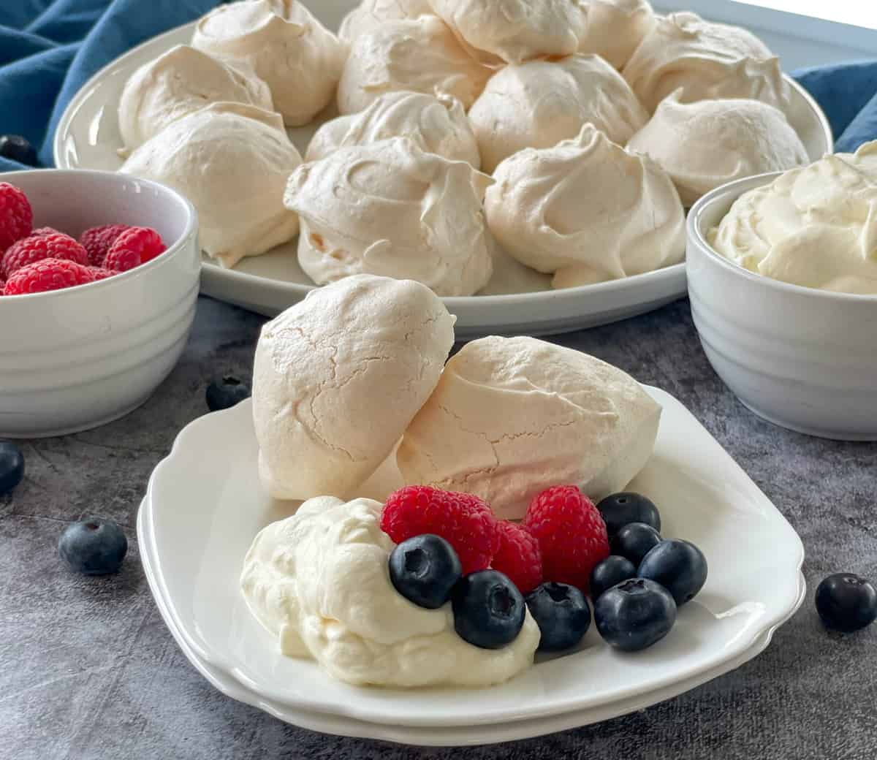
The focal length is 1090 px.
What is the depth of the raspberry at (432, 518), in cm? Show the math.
Edge pixels: (386, 500), (496, 550)
Actual size ≈ 2.6 cm
Size in pixels = sqrt((496 - 386)^2 + (550 - 500)^2) = 121 px
Distance = focal length * actual size / size in pixels = 1090 * 2.6 / 121 = 23.4 cm
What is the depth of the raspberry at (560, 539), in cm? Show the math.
Edge pixels: (569, 485), (569, 585)
Actual size ≈ 2.3 cm
Size in pixels = 585 - 485 = 100 px
Distance = focal length * actual size / size in pixels = 1090 * 2.3 / 100 = 25.1 cm
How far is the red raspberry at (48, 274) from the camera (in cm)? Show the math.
Edge pixels: (2, 290), (94, 275)
Actual size ≈ 2.8 cm
Size in pixels = sqrt((94 - 2)^2 + (290 - 275)^2) = 93 px
Distance = focal length * actual size / size in pixels = 1090 * 2.8 / 93 = 32.8 cm
